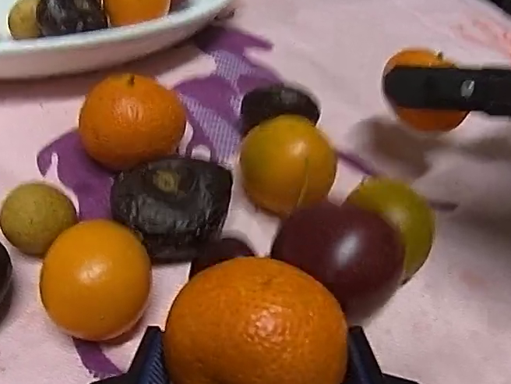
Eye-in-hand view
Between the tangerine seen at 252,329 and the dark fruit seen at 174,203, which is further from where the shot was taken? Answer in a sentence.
Of the dark fruit seen at 174,203 and the tangerine seen at 252,329, the one farther from the camera is the dark fruit.
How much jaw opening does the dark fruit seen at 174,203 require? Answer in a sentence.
The dark fruit seen at 174,203 has a width of 4.0 cm.
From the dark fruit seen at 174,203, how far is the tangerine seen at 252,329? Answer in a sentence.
The straight-line distance between the dark fruit seen at 174,203 and the tangerine seen at 252,329 is 7.1 cm.
